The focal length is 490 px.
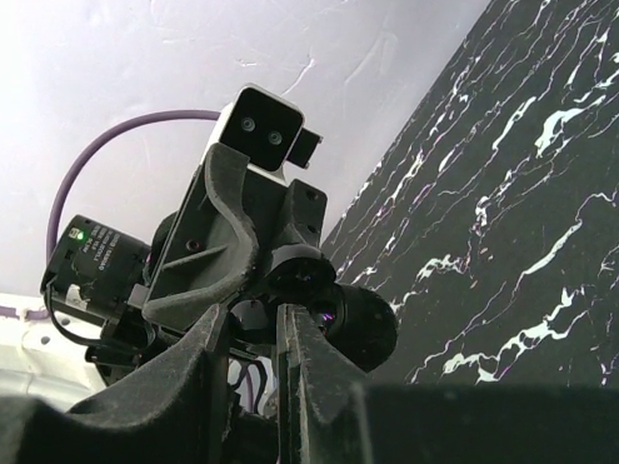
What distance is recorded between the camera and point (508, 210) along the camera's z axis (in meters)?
0.389

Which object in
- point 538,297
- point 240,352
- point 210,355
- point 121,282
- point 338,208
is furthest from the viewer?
point 338,208

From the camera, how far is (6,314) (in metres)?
0.370

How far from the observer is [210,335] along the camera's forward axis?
10.8 cm

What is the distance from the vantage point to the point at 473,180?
1.475 feet

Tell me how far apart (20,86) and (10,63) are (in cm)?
2.9

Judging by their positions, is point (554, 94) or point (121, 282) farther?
point (554, 94)

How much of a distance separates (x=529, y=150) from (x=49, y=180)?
0.597 m

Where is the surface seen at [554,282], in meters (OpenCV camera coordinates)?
(0.155, 0.032, 0.317)

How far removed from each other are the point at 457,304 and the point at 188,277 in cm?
24.4

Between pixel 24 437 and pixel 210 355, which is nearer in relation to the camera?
pixel 24 437

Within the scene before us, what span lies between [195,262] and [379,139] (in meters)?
0.500

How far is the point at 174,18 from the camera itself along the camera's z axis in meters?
0.590

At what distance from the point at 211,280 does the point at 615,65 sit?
0.331 meters

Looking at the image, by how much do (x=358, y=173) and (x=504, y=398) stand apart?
668 millimetres

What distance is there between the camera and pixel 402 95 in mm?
652

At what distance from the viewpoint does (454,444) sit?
3.1 cm

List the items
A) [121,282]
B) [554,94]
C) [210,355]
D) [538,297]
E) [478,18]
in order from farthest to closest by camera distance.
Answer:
[478,18] → [554,94] → [538,297] → [121,282] → [210,355]

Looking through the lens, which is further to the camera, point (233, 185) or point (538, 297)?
point (538, 297)

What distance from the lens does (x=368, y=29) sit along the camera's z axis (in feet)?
2.020

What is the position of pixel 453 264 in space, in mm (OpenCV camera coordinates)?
(120, 28, 418)

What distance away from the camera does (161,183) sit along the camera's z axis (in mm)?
678

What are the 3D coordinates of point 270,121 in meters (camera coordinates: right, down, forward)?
(-0.023, -0.065, 0.295)
